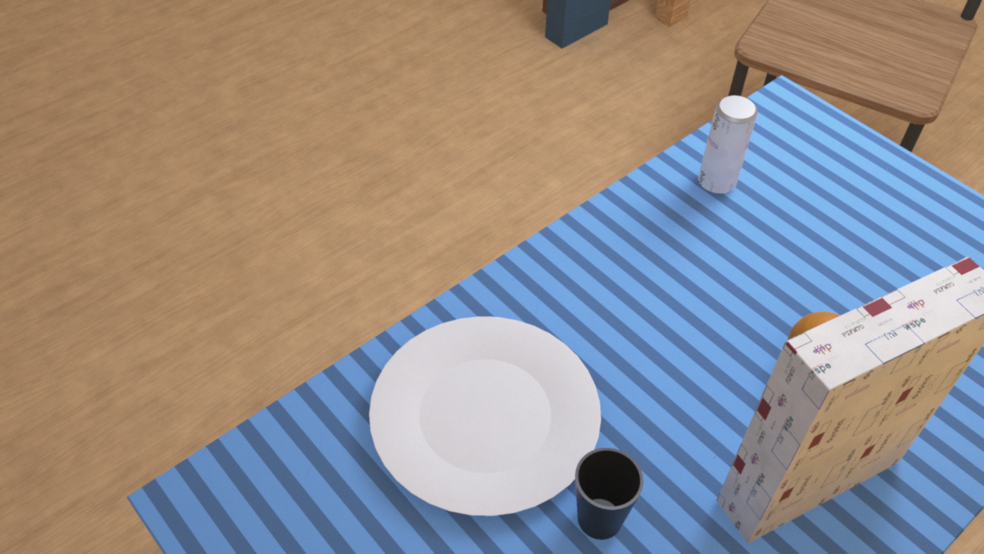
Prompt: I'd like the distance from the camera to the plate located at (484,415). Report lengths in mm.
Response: Approximately 1031 mm

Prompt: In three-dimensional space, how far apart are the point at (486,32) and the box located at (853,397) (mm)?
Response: Approximately 2220 mm

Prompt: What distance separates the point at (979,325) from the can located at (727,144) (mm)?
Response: Approximately 472 mm

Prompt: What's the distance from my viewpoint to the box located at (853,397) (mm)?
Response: Approximately 765 mm

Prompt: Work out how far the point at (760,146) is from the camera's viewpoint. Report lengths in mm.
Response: Approximately 1331 mm

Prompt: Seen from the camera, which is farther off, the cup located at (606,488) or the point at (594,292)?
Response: The point at (594,292)

